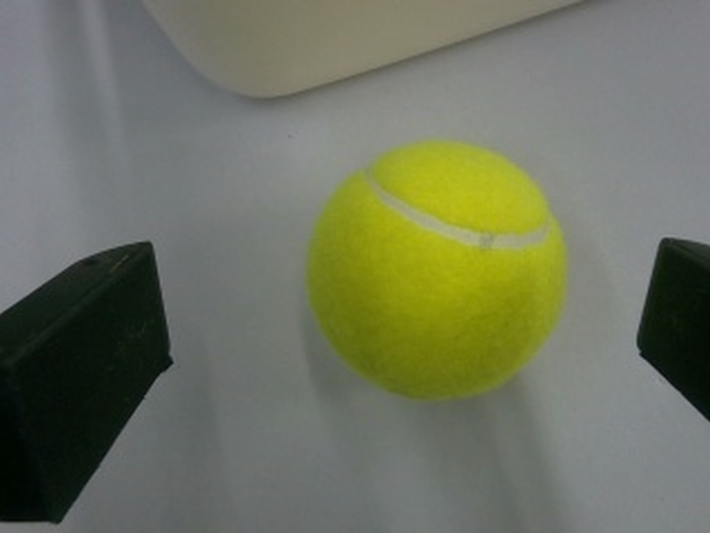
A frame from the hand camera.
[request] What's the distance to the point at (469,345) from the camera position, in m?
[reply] approx. 0.107 metres
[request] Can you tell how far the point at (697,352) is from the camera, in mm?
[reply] approx. 77 millimetres
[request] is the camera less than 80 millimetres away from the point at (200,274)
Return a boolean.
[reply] false
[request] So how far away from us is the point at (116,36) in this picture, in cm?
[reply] approx. 19.2 centimetres
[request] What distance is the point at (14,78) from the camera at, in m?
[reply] approx. 0.193 metres
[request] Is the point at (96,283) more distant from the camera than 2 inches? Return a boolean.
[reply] true
